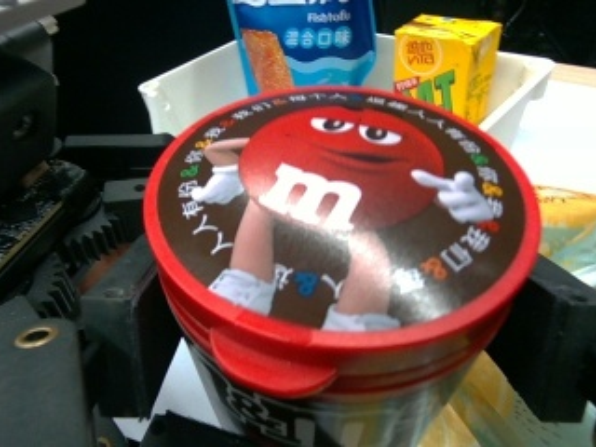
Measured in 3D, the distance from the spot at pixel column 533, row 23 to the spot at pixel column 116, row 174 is 212.7 cm.
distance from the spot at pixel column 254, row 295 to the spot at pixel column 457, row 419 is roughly 16.0 cm
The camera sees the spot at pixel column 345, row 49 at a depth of 34.1 cm.
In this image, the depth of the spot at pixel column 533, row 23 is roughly 176.1 cm.
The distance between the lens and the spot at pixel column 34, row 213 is 10.5 cm.
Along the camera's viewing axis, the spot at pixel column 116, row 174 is 13.3 cm out.
